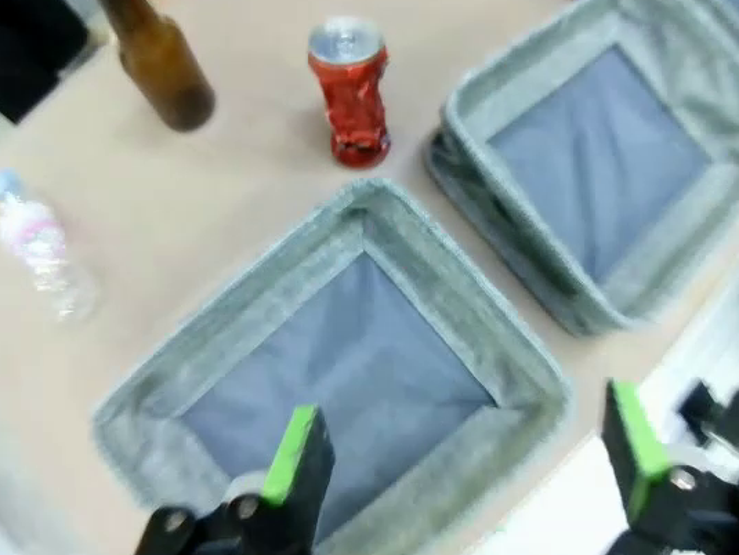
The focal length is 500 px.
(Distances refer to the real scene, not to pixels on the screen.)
The distance from the spot at (104,153) to the spot at (634,482) is 48 cm.
Of the spot at (665,222) and the spot at (557,536), the camera is farther from the spot at (557,536).
The spot at (376,475) and the spot at (73,214) are 36 cm apart.
From where the picture was taken, the spot at (104,153) is about 42 cm away.
Checking the spot at (376,475) against the spot at (634,482), the farther from the camera turns out to be the spot at (376,475).
Relative to the camera, the spot at (73,214) sits at a depth of 41 cm.
